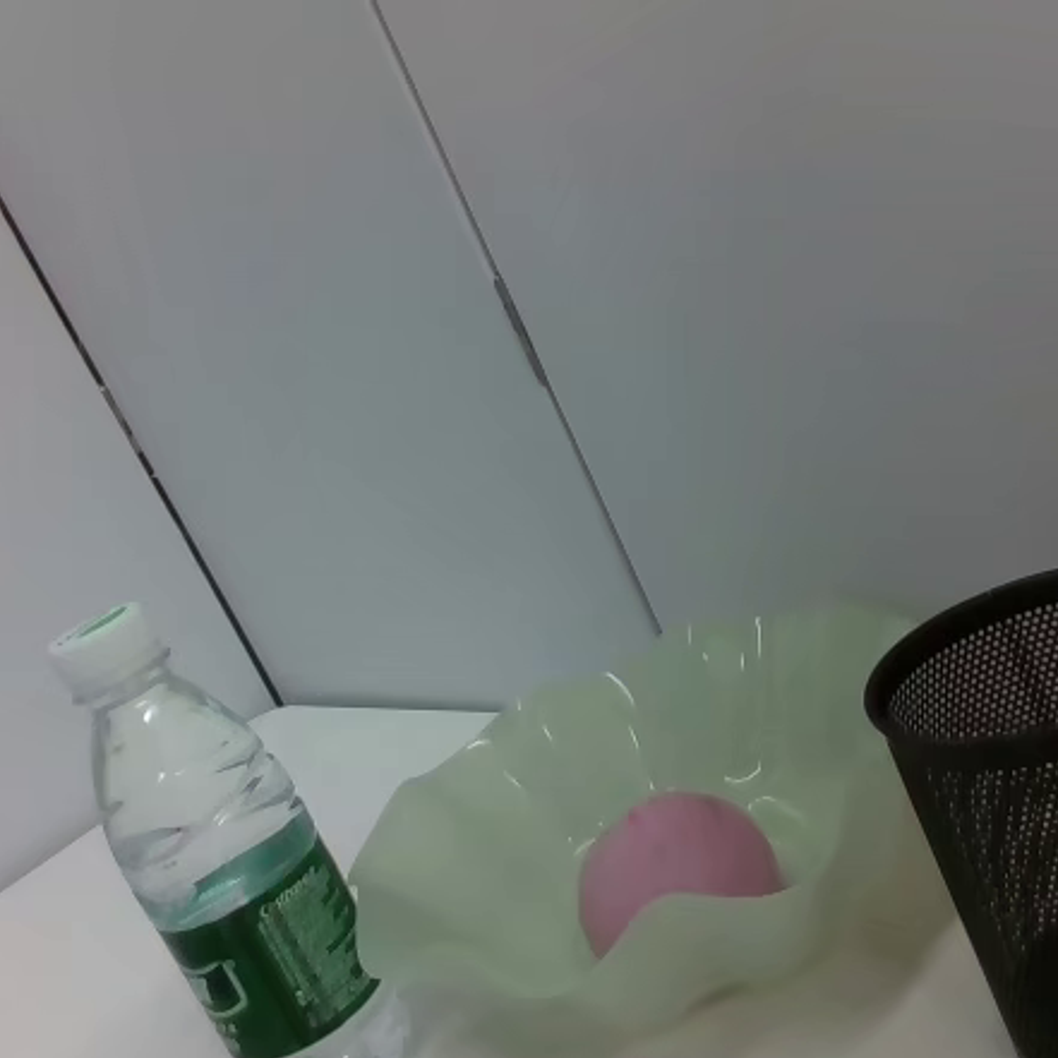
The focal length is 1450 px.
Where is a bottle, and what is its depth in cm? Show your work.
Pixel: (221, 852)
Opposite edges: (142, 905), (309, 814)
Size in the image = √((309 - 142)² + (905 - 814)²) = 190 px
True size ≈ 5.8 cm
Depth = focal length · true size / size in the image = 1450 · 5.8 / 190 = 44.3 cm
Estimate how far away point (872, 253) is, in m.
0.455
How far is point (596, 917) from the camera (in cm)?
45.6
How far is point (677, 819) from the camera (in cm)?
45.4
